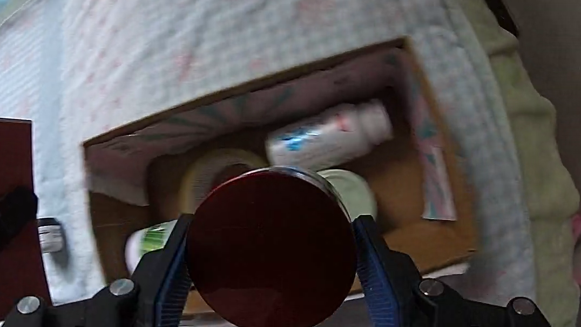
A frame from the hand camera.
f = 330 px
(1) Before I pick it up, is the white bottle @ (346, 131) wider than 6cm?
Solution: No.
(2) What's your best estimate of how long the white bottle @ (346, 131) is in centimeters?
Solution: around 10.8cm
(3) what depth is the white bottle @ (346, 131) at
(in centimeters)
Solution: The white bottle @ (346, 131) sits about 27.2cm away.
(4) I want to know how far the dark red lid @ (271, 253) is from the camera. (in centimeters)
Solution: 9.4cm.
